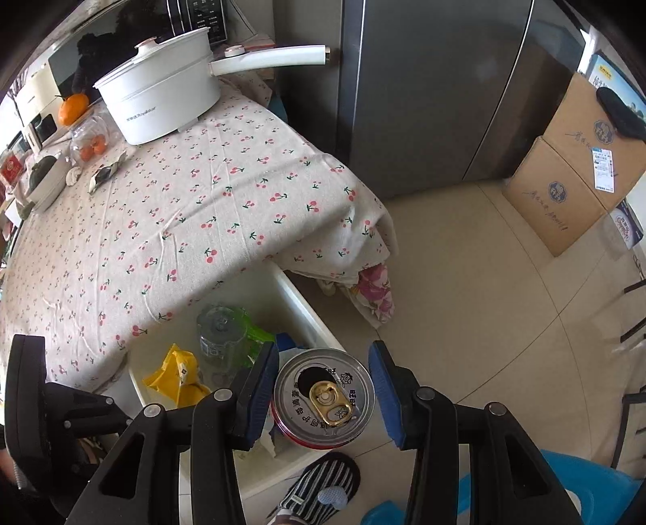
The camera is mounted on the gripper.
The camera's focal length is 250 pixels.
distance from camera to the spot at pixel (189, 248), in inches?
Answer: 8.8in or so.
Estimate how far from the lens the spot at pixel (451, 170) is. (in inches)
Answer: About 23.4in from the camera.
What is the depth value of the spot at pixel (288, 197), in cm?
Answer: Close to 24.7cm.
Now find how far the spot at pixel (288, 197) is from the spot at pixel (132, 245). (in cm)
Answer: Roughly 19.8cm in a straight line.
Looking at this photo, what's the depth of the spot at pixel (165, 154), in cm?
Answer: I'd say 30.4cm.
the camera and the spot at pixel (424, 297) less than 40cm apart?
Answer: no
